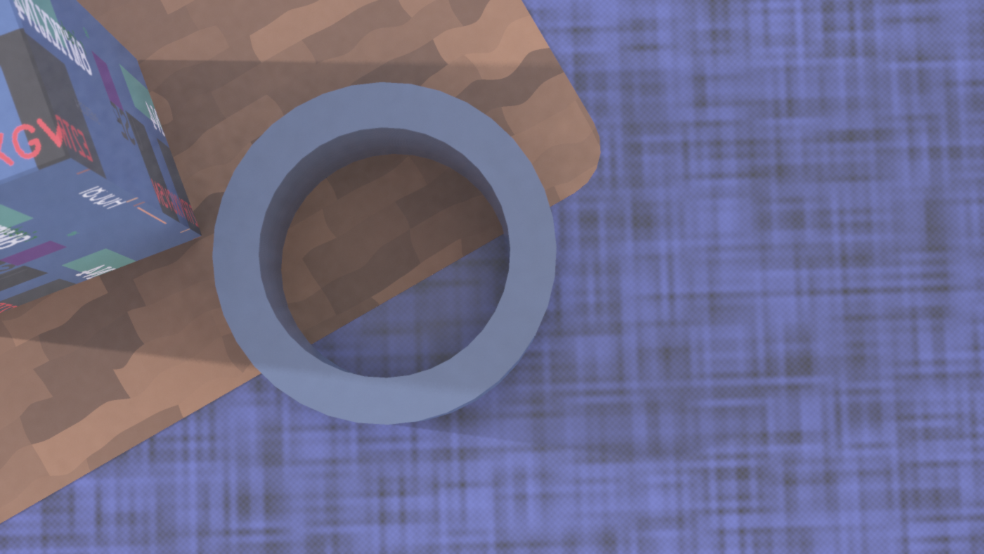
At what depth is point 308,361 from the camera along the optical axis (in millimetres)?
462

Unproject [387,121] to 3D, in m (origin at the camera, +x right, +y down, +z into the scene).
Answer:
(-0.032, -0.047, 0.468)

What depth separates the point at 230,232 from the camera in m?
0.465

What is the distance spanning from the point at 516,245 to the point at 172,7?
152 mm

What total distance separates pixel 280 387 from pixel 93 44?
4.49 inches

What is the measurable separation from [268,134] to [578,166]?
0.108 m

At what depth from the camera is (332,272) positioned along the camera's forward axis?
512mm

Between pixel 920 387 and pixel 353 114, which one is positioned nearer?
pixel 353 114

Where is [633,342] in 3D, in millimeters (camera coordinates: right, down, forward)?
(47, 22, 510)

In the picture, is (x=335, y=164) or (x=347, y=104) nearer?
(x=347, y=104)

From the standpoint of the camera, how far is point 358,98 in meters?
0.469

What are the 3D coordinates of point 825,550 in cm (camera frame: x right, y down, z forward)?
(10.9, 8.9, 50.4)

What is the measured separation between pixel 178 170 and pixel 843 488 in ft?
0.802

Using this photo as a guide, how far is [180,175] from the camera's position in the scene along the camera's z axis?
1.691ft

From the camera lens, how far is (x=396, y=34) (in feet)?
1.704

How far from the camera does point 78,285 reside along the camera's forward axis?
1.681 feet

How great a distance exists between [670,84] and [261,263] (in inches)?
5.99

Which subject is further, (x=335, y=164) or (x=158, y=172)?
(x=335, y=164)

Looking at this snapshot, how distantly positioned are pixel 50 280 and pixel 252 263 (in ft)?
0.237

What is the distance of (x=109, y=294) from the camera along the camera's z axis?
0.512 meters

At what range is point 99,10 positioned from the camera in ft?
1.708
